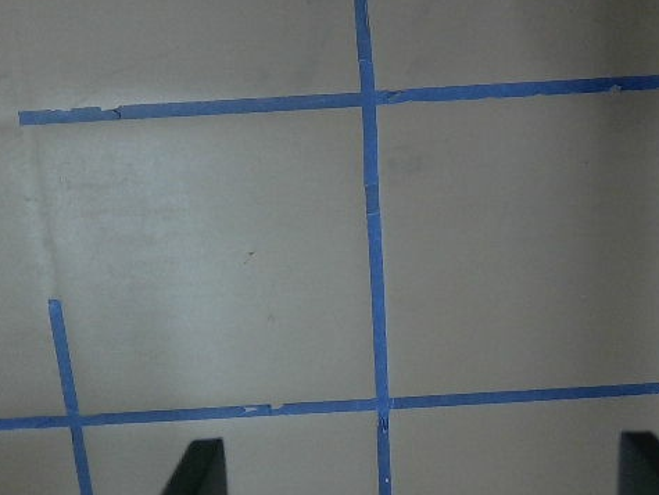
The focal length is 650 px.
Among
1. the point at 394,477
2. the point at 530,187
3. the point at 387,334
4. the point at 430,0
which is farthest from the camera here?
the point at 394,477

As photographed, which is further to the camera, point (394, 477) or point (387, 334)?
point (394, 477)

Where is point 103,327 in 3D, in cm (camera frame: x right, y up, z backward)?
(-17.3, -6.1, -51.1)

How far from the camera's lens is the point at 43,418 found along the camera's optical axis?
53.5cm

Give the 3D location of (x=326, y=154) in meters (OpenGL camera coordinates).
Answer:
(-0.002, 0.067, -0.466)

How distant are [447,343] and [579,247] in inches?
4.88

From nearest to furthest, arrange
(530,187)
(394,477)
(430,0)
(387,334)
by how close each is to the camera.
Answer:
(430,0), (530,187), (387,334), (394,477)

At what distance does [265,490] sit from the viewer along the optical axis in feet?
1.784

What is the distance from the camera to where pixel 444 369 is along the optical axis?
0.507 metres

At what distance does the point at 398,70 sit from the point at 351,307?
0.180m

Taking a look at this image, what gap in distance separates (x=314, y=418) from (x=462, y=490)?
5.44 inches

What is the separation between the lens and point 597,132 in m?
0.452

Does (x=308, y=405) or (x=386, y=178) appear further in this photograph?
(x=308, y=405)

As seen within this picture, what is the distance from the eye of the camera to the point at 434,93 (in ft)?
1.476

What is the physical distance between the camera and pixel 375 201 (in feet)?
1.553

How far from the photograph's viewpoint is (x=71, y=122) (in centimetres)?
46.9

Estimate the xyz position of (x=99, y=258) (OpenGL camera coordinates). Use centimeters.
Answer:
(-17.2, -0.8, -49.6)

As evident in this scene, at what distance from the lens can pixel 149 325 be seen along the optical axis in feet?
1.669

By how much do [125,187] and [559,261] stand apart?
1.073 ft

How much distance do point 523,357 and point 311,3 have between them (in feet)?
1.014

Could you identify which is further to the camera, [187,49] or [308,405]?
[308,405]

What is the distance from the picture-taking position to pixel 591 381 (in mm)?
505

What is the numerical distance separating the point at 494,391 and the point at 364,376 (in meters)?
0.104
